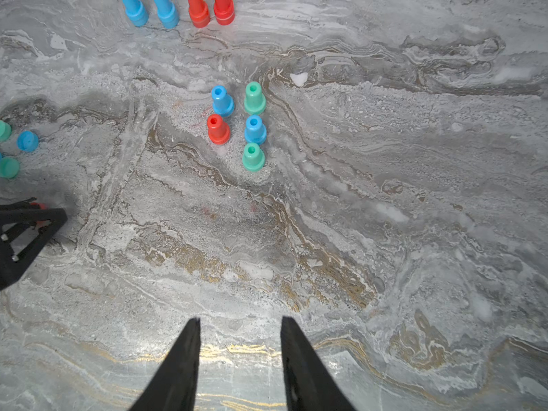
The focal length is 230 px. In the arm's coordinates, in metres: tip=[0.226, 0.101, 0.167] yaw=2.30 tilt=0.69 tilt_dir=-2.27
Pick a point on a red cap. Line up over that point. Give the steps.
Red cap: at (217, 126)
Going straight down, the gripper lands at: (260, 284)
Offset right in the image ≈ -0.044 m
Offset up in the image ≈ 0.155 m
Image right, in the arm's axes = (cos(yaw), sin(yaw)) = (cos(2.30), sin(2.30)) = (-0.666, 0.746)
Image up, in the arm's axes = (-sin(yaw), cos(yaw)) = (-0.746, -0.666)
Move = offset right × image right + offset up × image up = -0.044 × (-0.666, 0.746) + 0.155 × (-0.746, -0.666) = (-0.086, -0.136) m
New position = tip + move = (0.226, 0.101) + (-0.086, -0.136) = (0.140, -0.035) m
Distance to move = √((-0.086)² + (-0.136)²) = 0.161 m
Lined up before the move (within 0.02 m)? 0.161 ≥ 0.02, so no
